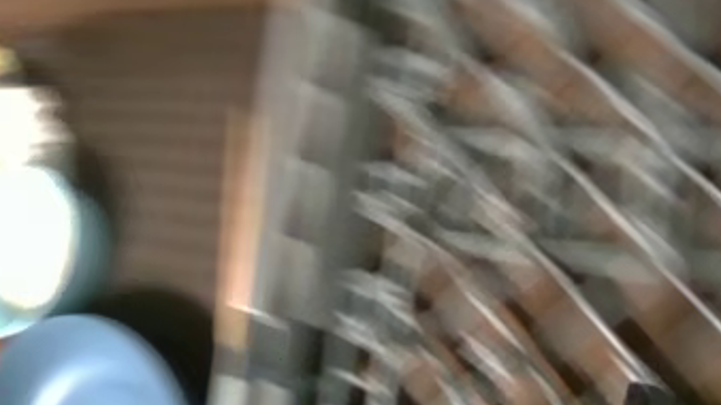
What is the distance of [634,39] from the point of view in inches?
13.87

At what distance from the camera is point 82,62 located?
53.0 cm

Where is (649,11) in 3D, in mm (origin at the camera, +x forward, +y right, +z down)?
(351, 140, -94)

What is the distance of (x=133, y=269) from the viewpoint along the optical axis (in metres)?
0.464

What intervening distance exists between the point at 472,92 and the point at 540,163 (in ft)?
0.182

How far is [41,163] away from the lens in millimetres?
501

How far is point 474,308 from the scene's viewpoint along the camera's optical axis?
1.184 ft

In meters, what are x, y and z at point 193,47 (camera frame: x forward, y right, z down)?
(0.484, -0.120, -0.110)

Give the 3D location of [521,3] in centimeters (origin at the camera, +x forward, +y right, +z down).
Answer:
(38.2, 8.6, -10.8)

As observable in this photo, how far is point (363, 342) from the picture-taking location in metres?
0.376

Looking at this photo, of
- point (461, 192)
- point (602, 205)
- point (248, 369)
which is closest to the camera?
point (248, 369)

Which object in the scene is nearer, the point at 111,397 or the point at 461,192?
the point at 461,192

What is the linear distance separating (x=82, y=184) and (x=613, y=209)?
0.366m

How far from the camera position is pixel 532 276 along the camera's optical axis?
35.1 cm

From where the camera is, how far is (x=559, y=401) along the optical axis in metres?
0.339

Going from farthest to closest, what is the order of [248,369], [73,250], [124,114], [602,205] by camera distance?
1. [124,114]
2. [73,250]
3. [602,205]
4. [248,369]

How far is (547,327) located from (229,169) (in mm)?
219

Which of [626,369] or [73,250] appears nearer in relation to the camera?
[626,369]

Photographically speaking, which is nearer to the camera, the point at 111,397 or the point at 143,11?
the point at 111,397

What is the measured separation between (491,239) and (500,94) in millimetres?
78

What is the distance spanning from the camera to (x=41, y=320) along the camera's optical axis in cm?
42.3

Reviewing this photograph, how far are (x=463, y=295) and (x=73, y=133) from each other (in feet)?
1.082

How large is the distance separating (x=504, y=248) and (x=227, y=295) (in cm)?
17.3
